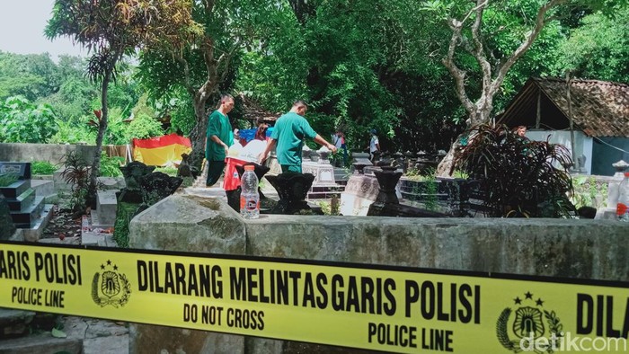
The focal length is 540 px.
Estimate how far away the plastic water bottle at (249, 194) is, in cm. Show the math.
Opposite edges: (249, 164), (249, 219)
True size ~ 36.6 cm
Apparent size = 219 - 164 = 55 px
Distance from the camera = focal length * true size / apparent size = 540 * 36.6 / 55 = 359.3 cm
